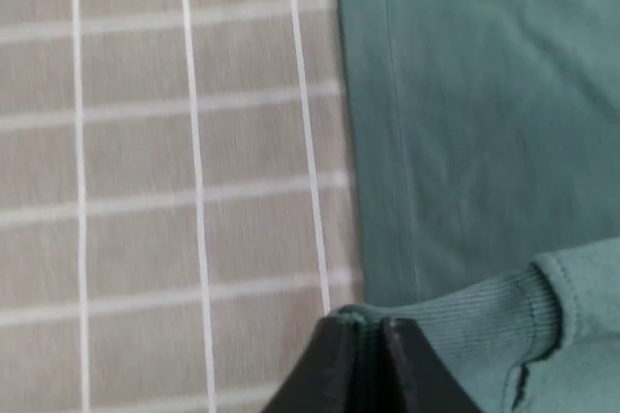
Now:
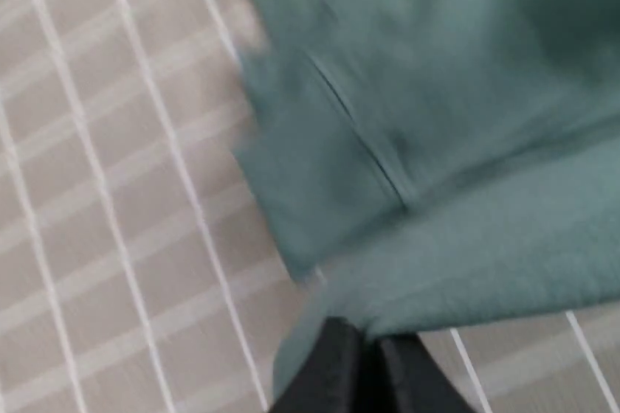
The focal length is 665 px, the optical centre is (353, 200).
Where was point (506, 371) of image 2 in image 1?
out of view
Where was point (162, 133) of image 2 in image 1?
[185, 144]
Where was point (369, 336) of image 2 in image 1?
on the gripper
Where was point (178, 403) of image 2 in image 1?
out of view
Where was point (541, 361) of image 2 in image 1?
out of view
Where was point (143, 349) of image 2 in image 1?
out of view
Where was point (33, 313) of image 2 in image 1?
out of view
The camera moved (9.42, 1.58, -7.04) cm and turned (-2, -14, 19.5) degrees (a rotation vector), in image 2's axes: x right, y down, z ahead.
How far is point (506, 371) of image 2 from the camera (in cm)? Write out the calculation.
Same point in image 1: out of view, so can't triangulate
Estimated depth ≈ 28.6 cm
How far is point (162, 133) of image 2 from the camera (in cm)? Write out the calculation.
Same point in image 1: (185, 144)
Lens distortion: small
Without the rotation = (185, 144) rotated by (2, 14, -19.5) degrees = (335, 154)
Shift in x = 335 - 162 = 173 px
Pixels from centre = 335 - 353 = -18 px
Depth = (focal length * move right - pixels from centre * move ahead) / shift = (665 * 9.42 - (-18) * (-7.04)) / 173 = (6264.3 - 126.72) / 173 = 6137.58 / 173 = 35.5 cm
